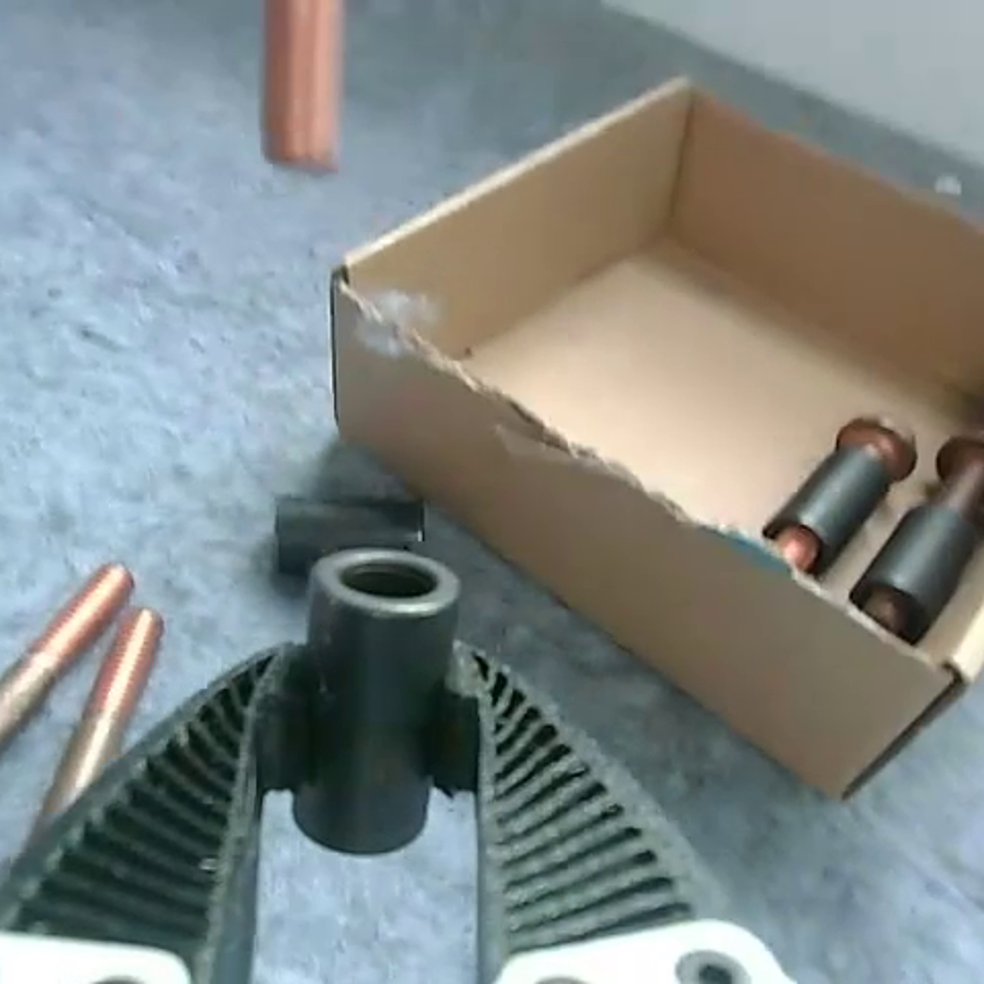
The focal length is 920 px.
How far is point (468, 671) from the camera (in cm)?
11.6
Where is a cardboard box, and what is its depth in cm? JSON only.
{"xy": [611, 349], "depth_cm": 28.4}
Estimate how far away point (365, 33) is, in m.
0.427
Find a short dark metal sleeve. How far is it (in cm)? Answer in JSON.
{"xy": [384, 616], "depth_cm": 10.5}
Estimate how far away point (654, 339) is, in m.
0.289
